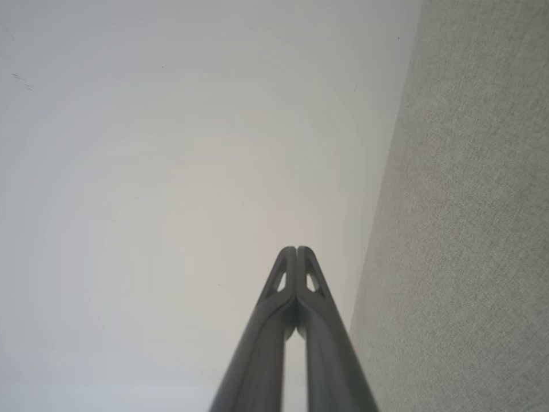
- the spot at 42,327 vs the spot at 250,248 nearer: The spot at 250,248
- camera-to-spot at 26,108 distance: 53.0 cm
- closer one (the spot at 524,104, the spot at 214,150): The spot at 524,104
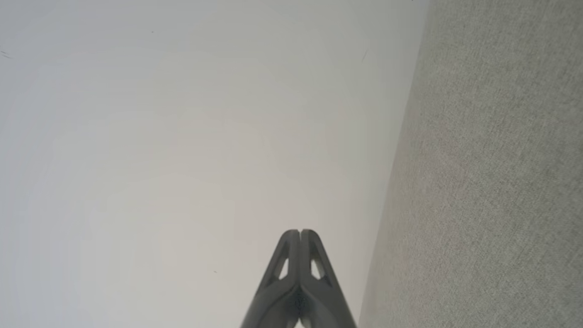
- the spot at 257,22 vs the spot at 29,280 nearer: The spot at 257,22
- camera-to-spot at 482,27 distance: 21.0 cm
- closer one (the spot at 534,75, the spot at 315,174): The spot at 534,75
